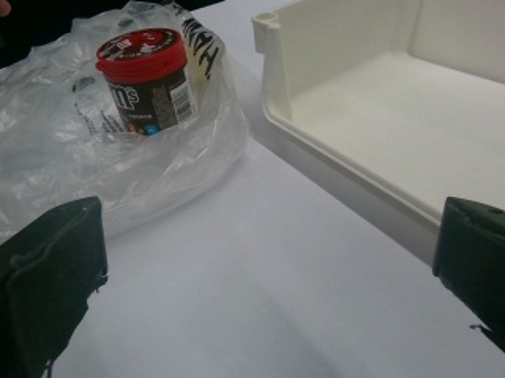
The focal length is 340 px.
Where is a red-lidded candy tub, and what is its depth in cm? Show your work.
Location: (147, 82)
Opposite edges: (113, 93), (185, 65)
Size in pixels = √((185 - 113)² + (93 - 65)²) = 77 px
Physical size ≈ 5.7 cm
Depth = focal length × physical size / size in pixels = 340 × 5.7 / 77 = 25.2 cm
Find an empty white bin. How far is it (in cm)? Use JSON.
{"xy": [276, 48], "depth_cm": 23.4}
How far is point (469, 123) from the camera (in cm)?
25.8
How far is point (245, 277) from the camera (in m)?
0.19
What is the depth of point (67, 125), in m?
0.30
